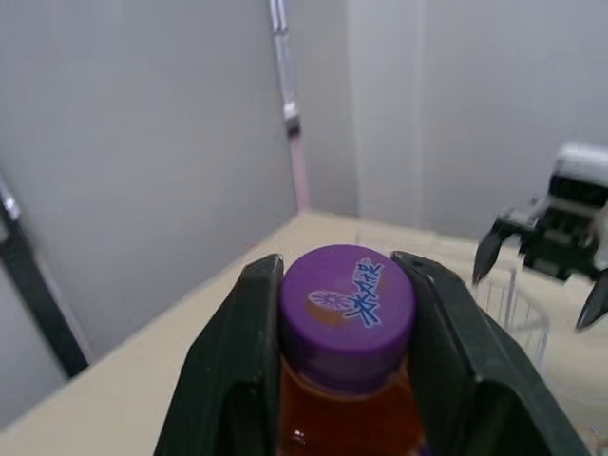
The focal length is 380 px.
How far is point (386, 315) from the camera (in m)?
0.073
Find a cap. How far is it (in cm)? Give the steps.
Position in the image: (347, 301)
Edges: (323, 386), (363, 248)
Size in the image = sqrt((363 - 323)^2 + (386 - 248)^2) = 144 px
Physical size ≈ 3.1 cm
Depth = focal length * physical size / size in the image = 380 * 3.1 / 144 = 8.2 cm
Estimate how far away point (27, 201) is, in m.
0.622
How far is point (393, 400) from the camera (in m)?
0.082
